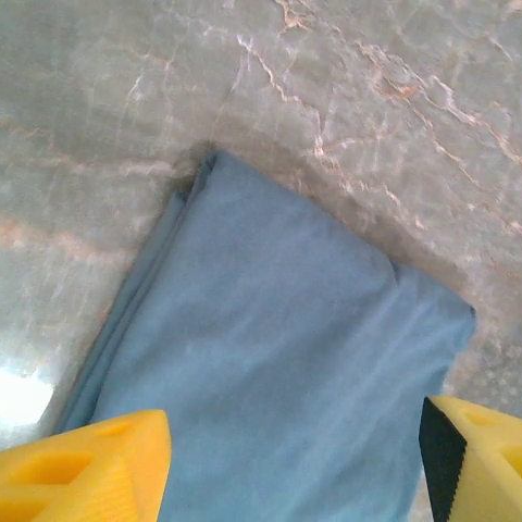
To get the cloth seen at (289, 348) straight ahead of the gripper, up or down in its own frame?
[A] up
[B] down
B
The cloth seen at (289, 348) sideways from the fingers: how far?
left 0.2 cm
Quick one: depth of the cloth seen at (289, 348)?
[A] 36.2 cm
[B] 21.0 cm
B
